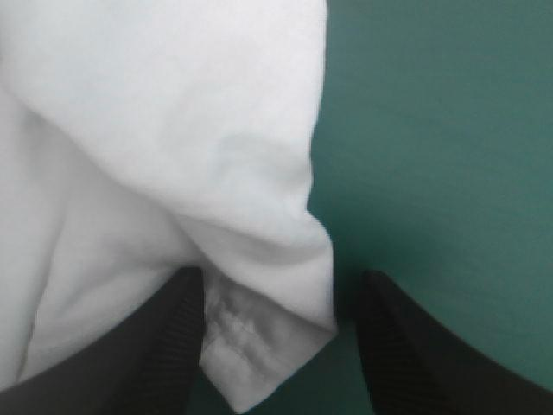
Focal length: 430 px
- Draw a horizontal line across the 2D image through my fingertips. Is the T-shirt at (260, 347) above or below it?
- below
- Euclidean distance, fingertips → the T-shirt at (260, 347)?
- 1.5 cm
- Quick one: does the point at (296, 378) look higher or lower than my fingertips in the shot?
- lower
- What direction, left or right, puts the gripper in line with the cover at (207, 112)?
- left
